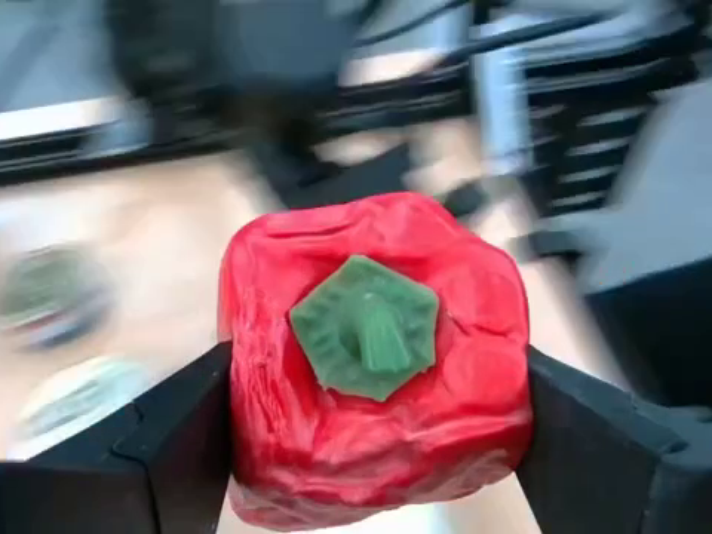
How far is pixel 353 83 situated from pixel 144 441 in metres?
0.609

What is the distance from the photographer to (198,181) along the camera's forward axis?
1.707 ft

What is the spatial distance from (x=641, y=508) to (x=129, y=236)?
1.601 ft

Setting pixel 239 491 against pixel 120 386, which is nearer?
pixel 239 491

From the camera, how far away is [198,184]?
517 mm

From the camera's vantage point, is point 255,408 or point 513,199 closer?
point 255,408

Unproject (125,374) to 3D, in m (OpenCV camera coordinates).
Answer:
(-0.164, 0.077, 0.328)

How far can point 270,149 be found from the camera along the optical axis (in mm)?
257

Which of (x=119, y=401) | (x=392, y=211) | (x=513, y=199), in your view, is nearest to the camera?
(x=392, y=211)

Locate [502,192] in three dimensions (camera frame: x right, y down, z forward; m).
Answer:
(0.142, -0.073, 0.485)

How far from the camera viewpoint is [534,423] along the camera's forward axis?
0.086m

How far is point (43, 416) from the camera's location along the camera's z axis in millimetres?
299

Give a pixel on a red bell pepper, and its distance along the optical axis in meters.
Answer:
(374, 356), 0.080 meters

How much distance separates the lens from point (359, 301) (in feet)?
0.282

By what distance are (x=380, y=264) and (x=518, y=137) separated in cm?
46.9

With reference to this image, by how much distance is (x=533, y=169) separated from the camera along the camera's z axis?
2.016 ft

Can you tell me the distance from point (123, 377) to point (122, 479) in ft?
1.015

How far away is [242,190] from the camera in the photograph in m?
0.505
